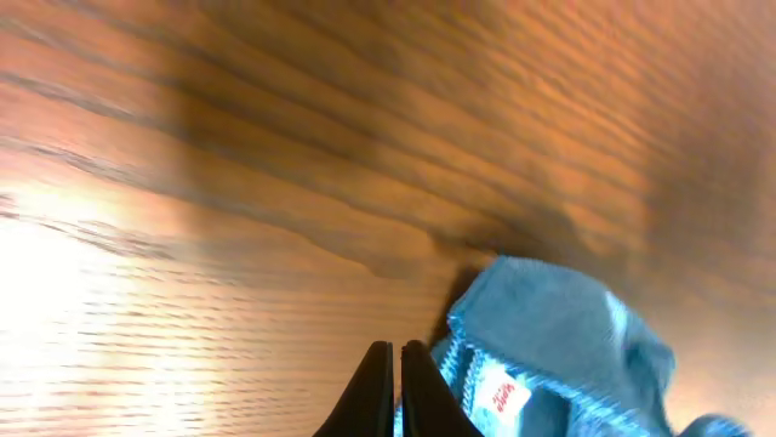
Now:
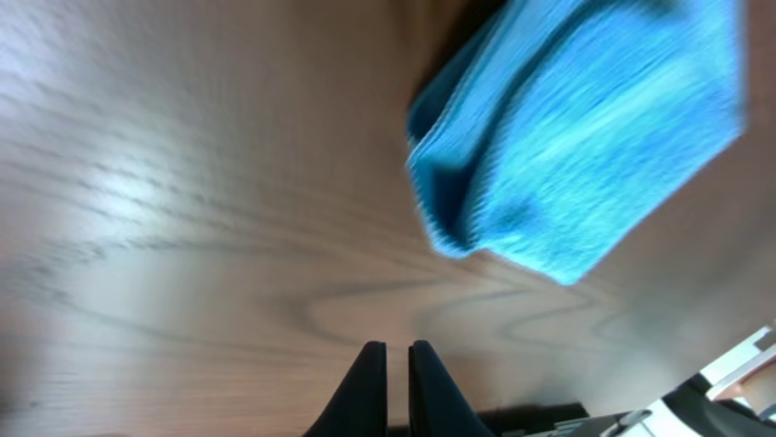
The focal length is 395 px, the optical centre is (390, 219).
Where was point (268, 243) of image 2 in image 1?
out of view
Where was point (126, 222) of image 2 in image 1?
out of view
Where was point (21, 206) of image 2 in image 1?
out of view
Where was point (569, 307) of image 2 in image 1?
out of view
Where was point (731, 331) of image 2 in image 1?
out of view
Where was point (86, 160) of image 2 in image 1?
out of view
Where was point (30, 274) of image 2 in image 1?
out of view
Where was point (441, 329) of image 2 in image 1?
out of view
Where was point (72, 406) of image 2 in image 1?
out of view
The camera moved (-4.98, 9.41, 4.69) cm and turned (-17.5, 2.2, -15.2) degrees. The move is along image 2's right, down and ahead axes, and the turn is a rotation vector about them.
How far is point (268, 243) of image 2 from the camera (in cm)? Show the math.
Same point in image 1: out of view, so can't triangulate
Depth by eye ≈ 18.2 cm
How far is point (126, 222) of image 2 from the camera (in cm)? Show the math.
Same point in image 1: out of view, so can't triangulate
Depth by eye ≈ 15.0 cm
